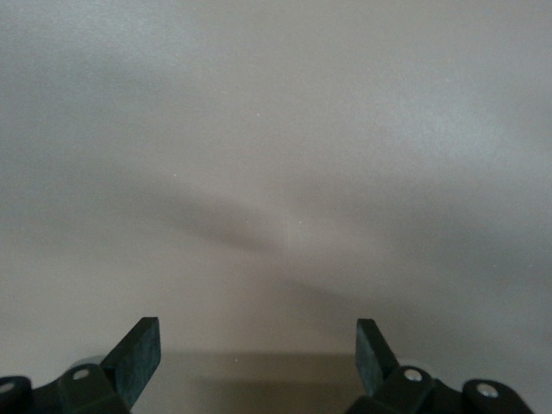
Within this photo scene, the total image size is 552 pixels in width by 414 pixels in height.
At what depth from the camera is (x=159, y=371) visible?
291mm

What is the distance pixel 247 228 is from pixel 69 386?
0.548 feet

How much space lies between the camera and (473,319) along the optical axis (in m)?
0.281

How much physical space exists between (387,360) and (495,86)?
0.694 feet

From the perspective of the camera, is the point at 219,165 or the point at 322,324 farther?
the point at 322,324

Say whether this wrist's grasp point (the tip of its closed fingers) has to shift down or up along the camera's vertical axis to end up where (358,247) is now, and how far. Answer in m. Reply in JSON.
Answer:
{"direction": "up", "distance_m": 0.034}

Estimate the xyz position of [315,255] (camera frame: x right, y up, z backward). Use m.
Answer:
(0.029, -0.035, -0.263)

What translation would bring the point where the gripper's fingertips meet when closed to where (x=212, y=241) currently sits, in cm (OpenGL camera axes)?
(-4.1, 3.8, -9.4)

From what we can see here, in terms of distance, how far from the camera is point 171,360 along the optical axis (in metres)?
0.288

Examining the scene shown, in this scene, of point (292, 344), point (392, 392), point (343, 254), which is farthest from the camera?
point (292, 344)

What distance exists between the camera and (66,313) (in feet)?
0.898

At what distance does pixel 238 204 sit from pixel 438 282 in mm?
173

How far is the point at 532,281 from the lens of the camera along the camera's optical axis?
271 millimetres

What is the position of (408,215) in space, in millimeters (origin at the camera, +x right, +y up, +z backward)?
(99, -3, -255)

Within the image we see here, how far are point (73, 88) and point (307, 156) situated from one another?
6.62 inches

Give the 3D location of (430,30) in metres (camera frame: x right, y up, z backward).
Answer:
(0.101, 0.120, -0.220)

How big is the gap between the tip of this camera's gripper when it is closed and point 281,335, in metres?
0.126

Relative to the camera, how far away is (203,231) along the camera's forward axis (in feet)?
0.840

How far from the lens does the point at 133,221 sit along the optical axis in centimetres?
25.3

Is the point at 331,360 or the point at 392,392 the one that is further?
the point at 331,360

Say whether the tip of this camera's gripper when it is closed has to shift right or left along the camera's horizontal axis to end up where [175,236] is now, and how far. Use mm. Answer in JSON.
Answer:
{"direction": "left", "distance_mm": 69}

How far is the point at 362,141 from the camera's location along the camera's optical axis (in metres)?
0.239

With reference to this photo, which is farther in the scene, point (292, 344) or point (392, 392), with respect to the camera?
point (292, 344)

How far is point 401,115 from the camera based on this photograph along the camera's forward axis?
0.770 feet

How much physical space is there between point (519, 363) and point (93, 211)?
0.380 meters

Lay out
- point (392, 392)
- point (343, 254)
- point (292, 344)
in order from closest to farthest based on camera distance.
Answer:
point (392, 392)
point (343, 254)
point (292, 344)

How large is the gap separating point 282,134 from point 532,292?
9.59 inches
